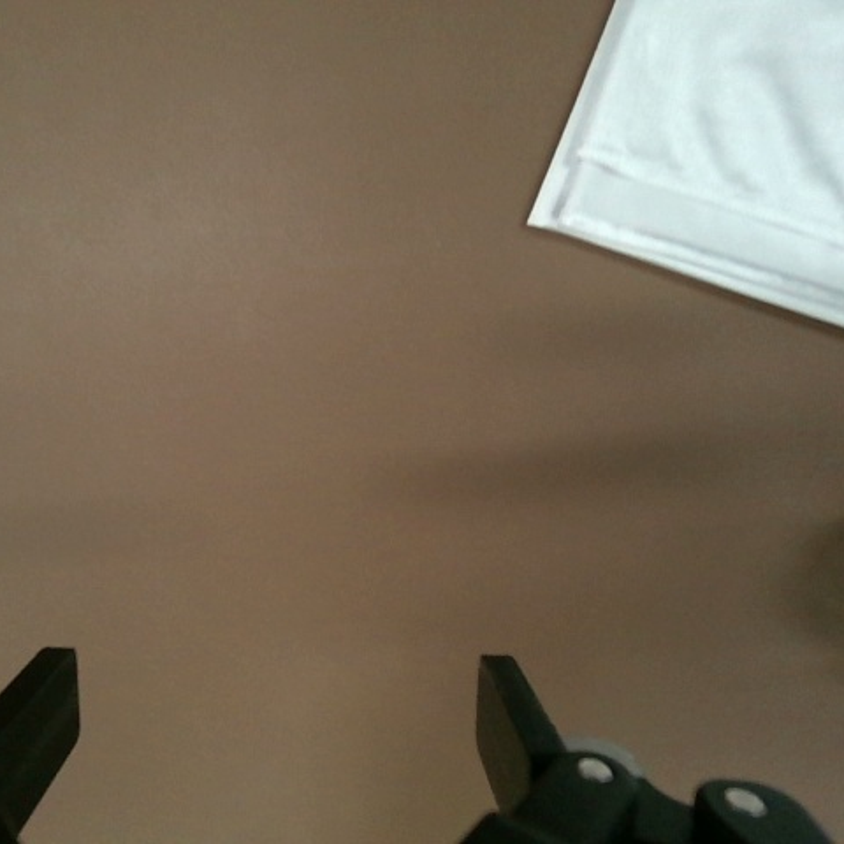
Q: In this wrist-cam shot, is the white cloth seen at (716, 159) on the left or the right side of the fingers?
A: right
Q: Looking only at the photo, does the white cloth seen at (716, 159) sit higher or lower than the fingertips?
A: higher
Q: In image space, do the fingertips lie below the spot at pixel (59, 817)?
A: no
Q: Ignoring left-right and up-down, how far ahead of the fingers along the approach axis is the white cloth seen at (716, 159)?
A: 0.238 m
